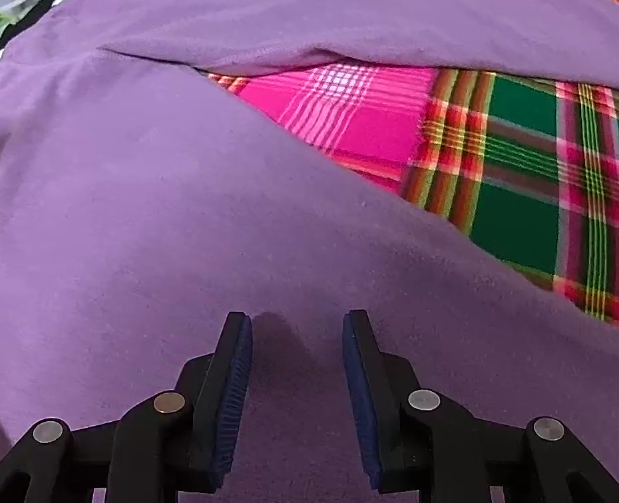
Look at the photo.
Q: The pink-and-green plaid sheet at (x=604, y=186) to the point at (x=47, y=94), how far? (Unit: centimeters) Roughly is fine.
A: 33
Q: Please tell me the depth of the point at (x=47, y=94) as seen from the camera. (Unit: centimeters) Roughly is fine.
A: 22
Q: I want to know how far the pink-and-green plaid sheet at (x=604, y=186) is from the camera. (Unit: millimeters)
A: 152
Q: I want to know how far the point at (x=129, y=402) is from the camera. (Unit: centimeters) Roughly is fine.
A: 12
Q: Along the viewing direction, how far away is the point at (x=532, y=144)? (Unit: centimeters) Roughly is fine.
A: 17
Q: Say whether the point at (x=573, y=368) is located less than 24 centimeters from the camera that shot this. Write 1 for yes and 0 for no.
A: 1
